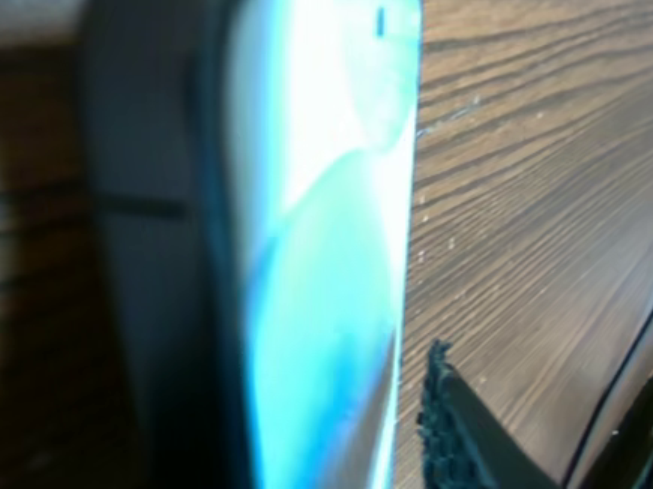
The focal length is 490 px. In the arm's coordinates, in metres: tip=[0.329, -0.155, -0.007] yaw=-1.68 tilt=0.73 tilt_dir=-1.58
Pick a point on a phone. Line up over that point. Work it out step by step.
Phone: at (251, 48)
Going straight down, the gripper lands at: (302, 371)
Error right in the picture: about -0.015 m
Error up in the picture: about 0.064 m
Picture right, in the arm's axes = (cos(yaw), sin(yaw)) = (cos(-1.68), sin(-1.68)) = (-0.109, -0.994)
Picture up, in the arm's axes = (-sin(yaw), cos(yaw)) = (0.994, -0.109)
Move = error right * picture right + error up * picture up = -0.015 * (-0.109, -0.994) + 0.064 * (0.994, -0.109) = (0.065, 0.008) m
Target = tip + move = (0.329, -0.155) + (0.065, 0.008) = (0.394, -0.147) m
Length of the move = sqrt(0.065^2 + 0.008^2) = 0.065 m
Lined up already (within 0.02 m)? 0.065 >= 0.02, so no
